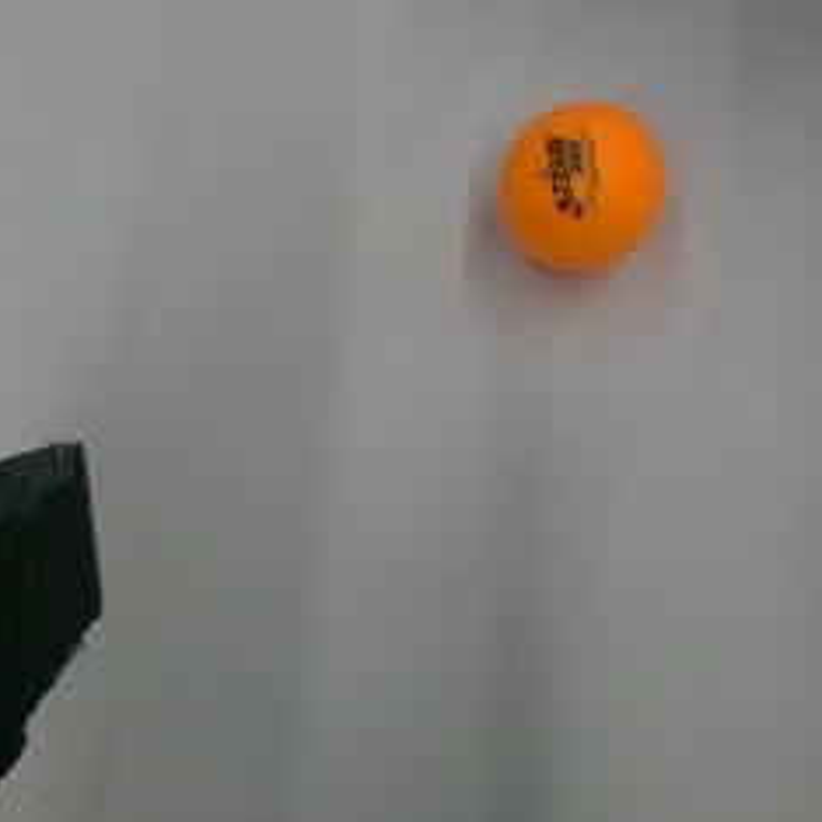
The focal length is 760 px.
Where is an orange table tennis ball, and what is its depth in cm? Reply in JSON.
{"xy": [582, 194], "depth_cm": 17.3}
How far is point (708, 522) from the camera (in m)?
0.188
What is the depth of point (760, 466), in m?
0.189
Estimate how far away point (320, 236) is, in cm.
22.7
